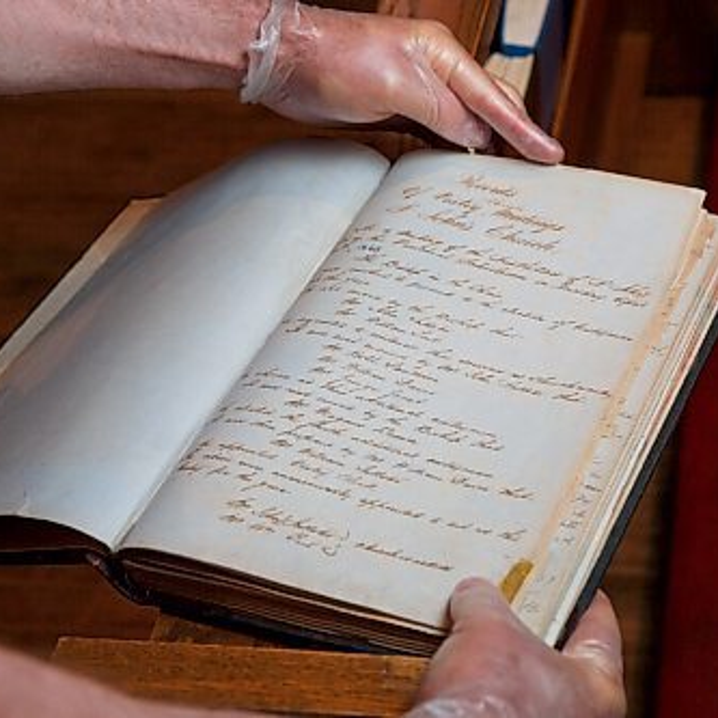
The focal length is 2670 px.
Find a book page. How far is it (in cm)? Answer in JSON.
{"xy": [430, 382], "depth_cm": 155.2}
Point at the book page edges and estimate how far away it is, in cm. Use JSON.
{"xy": [654, 458], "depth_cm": 151.9}
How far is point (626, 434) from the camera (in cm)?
151.1
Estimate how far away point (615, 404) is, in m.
1.527
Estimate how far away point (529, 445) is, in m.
1.507
